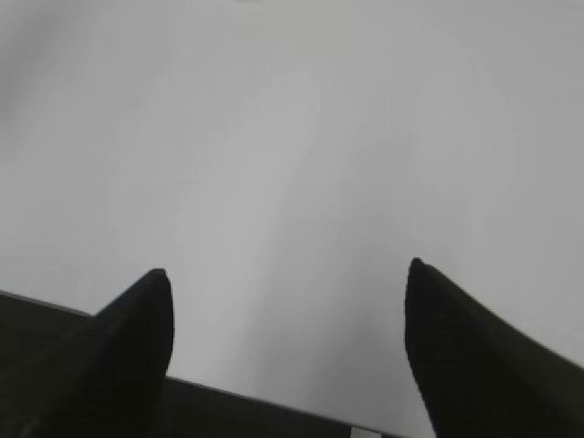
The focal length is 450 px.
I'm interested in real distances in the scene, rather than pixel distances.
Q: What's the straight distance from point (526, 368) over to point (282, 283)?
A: 0.249 m
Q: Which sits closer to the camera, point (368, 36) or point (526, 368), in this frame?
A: point (526, 368)
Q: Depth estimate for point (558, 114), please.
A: 0.401 m
